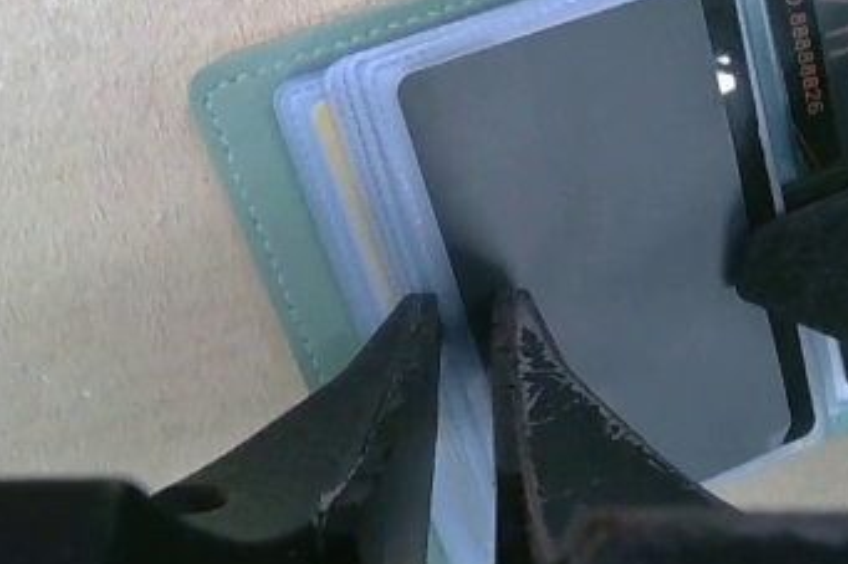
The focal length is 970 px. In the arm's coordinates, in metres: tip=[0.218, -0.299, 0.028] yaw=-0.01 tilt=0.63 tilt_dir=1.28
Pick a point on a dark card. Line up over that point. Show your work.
Dark card: pixel (588, 150)
Spot straight below the gripper: (452, 282)
Offset right in the picture ~ 0.023 m
Offset up in the picture ~ 0.021 m
Picture right, in the arm's axes = (cos(yaw), sin(yaw)) = (cos(-0.01), sin(-0.01)) = (1.000, -0.010)
Picture up, in the arm's axes = (-sin(yaw), cos(yaw)) = (0.010, 1.000)
Move = offset right * picture right + offset up * picture up = 0.023 * (1.000, -0.010) + 0.021 * (0.010, 1.000) = (0.023, 0.021) m
Target = tip + move = (0.218, -0.299) + (0.023, 0.021) = (0.241, -0.278) m
Length of the move = sqrt(0.023**2 + 0.021**2) = 0.031 m
Lined up before the move (within 0.02 m)? 0.031 >= 0.02, so no
